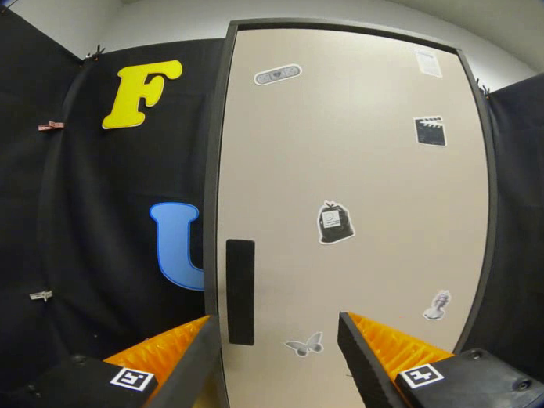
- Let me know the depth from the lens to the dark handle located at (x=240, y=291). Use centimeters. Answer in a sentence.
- The dark handle located at (x=240, y=291) sits 28.0cm from the camera.
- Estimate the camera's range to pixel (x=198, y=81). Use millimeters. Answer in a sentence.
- Looking through the camera, pixel (x=198, y=81) is about 774mm away.
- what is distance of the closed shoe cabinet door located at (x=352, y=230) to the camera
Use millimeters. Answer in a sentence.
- The estimated depth of the closed shoe cabinet door located at (x=352, y=230) from the camera is 269mm.
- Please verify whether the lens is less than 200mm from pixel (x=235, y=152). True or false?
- False.
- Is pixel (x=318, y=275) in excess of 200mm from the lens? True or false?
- True.
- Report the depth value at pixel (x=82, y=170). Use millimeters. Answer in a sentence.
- Looking through the camera, pixel (x=82, y=170) is about 707mm away.
